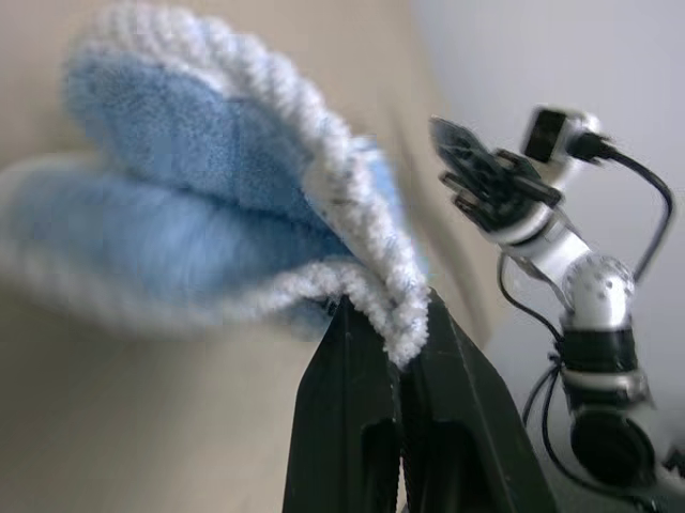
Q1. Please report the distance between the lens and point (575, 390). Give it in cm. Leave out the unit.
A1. 37

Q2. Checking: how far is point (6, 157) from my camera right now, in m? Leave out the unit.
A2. 0.12

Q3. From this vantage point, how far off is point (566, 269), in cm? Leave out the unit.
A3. 36

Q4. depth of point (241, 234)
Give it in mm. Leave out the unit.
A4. 102

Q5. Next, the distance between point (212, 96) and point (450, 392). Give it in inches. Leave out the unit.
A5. 3

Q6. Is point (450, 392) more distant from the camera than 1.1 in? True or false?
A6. True.

